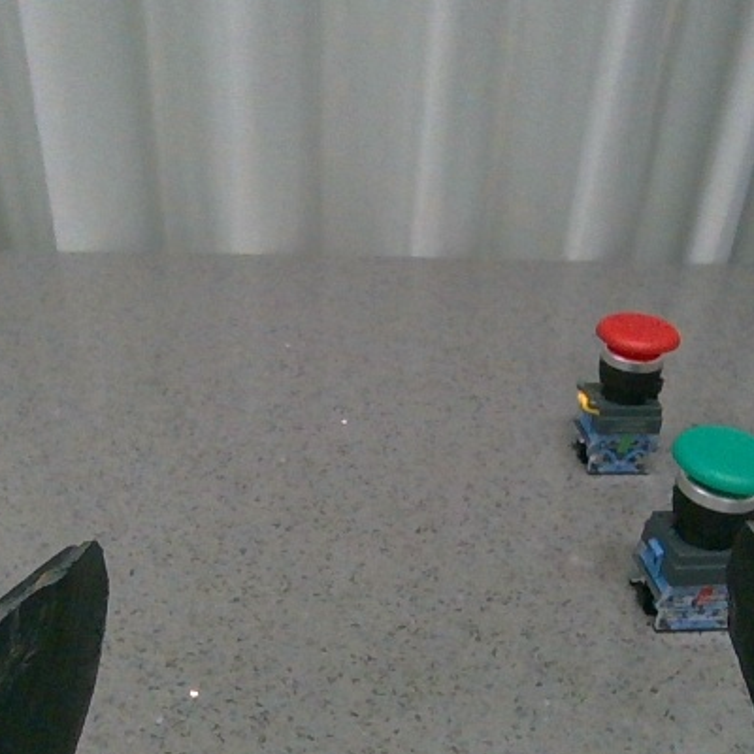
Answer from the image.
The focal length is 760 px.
From this vantage point, how far off is the red-capped button at (x=634, y=334) in cm?
=> 35.9 centimetres
Check whether the width of the red-capped button at (x=634, y=334) is under 2.2 centimetres.
=> no
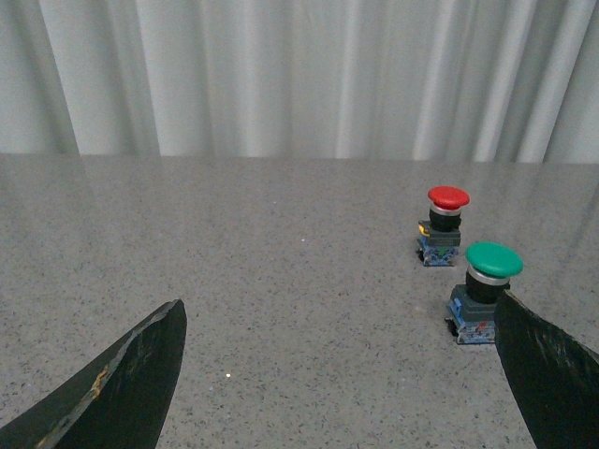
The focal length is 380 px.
From this vantage point, how far off is the green button at (x=493, y=259) in cm?
=> 27.1 centimetres
